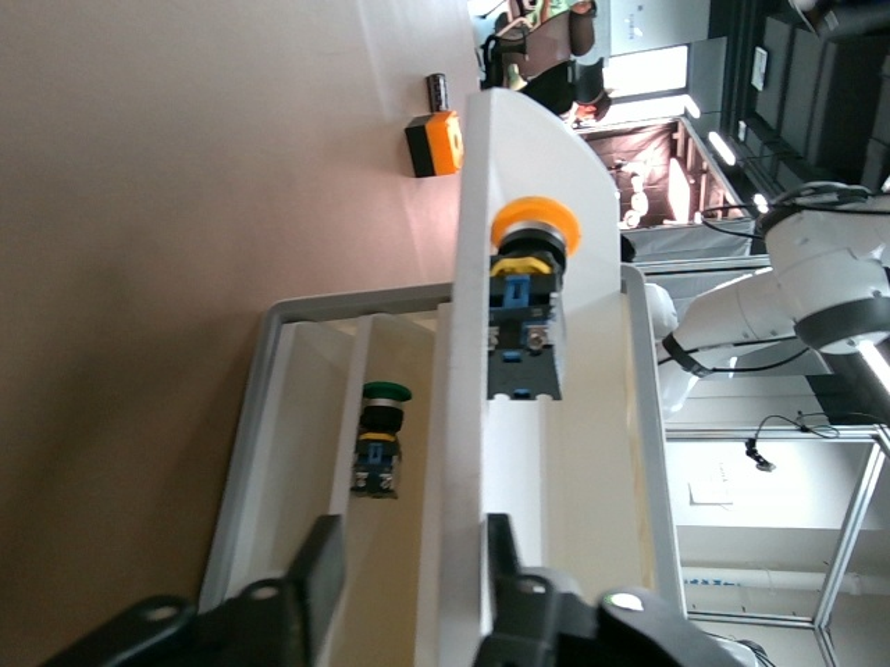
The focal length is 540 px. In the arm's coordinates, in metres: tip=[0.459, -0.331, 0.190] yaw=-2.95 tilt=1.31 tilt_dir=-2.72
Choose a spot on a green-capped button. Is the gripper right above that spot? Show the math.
Green-capped button: pixel (378, 438)
Spot straight below the gripper: left of the image
Error right in the image ≈ 0.178 m
Error up in the image ≈ 0.023 m
Image right, in the arm's axes = (cos(yaw), sin(yaw)) = (cos(-2.95), sin(-2.95)) = (-0.982, -0.190)
Image up, in the arm's axes = (-sin(yaw), cos(yaw)) = (0.190, -0.982)
Move = error right · image right + error up · image up = 0.178 · (-0.982, -0.190) + 0.023 · (0.190, -0.982) = (-0.170, -0.056) m
Target = tip + move = (0.459, -0.331) + (-0.170, -0.056) = (0.289, -0.387) m
Length of the move = √((-0.170)² + (-0.056)²) = 0.179 m
Lined up (within 0.02 m)? 0.179 ≥ 0.02, so no
